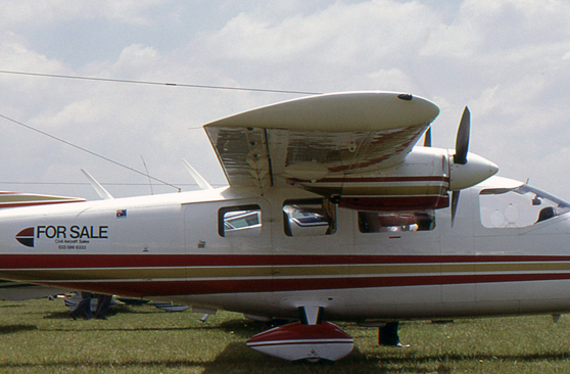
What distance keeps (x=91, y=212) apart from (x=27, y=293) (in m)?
10.2

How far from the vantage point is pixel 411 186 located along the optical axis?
8.99 metres

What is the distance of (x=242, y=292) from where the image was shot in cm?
973

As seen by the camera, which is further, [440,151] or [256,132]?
[440,151]

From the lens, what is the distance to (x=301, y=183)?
931 cm

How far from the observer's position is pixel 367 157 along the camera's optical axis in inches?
330

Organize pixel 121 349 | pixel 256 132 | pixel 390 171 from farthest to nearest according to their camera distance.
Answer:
pixel 121 349, pixel 390 171, pixel 256 132

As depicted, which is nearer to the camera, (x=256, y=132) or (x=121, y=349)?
(x=256, y=132)

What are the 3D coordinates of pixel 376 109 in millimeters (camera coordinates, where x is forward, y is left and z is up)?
(6703, -847, 718)

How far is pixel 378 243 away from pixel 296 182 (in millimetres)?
1452

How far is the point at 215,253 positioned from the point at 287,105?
3665 millimetres

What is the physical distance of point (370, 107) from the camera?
21.9ft

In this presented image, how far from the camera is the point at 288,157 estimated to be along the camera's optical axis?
8.29 m

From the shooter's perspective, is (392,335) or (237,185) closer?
(237,185)

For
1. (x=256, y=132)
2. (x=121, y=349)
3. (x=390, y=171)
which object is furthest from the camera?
(x=121, y=349)

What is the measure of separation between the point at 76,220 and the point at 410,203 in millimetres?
4632

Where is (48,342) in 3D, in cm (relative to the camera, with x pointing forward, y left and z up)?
(1202, 421, -277)

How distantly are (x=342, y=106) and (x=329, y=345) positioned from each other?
3.37m

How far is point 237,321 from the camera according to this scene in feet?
55.0

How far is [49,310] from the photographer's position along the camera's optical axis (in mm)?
23048

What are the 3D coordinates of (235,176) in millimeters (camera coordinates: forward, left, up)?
(9294, 666, 140)

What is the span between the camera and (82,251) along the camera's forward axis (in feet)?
31.8

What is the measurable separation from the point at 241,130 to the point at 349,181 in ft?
7.18
